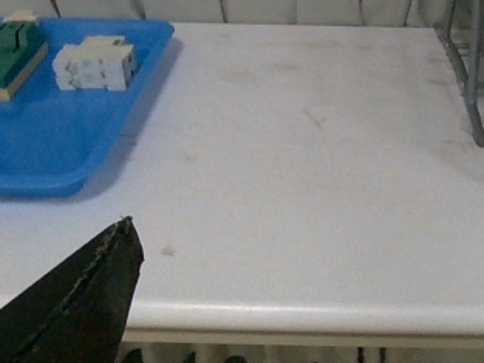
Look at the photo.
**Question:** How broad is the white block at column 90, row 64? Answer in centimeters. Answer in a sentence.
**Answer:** The true width of the white block at column 90, row 64 is 8.4 cm.

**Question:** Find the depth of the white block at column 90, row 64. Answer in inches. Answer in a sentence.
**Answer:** Looking through the camera, the white block at column 90, row 64 is about 25.4 in away.

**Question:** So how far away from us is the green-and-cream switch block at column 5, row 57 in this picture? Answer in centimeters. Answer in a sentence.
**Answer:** Along the camera's viewing axis, the green-and-cream switch block at column 5, row 57 is 65.8 cm out.

